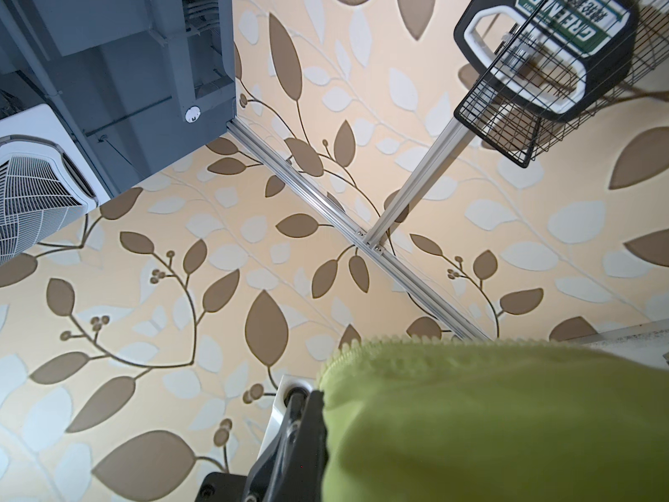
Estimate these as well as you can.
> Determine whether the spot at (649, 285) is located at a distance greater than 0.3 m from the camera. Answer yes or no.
yes
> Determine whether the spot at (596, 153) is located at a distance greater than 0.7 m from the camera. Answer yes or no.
no
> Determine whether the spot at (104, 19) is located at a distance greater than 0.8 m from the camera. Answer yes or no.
yes
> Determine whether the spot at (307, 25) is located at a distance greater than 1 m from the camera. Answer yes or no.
no
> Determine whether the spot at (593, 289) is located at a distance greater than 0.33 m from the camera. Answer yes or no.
yes
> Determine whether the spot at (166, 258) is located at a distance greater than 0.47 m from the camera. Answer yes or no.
yes
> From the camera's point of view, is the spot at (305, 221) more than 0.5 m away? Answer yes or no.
yes
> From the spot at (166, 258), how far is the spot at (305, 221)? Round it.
0.35 m
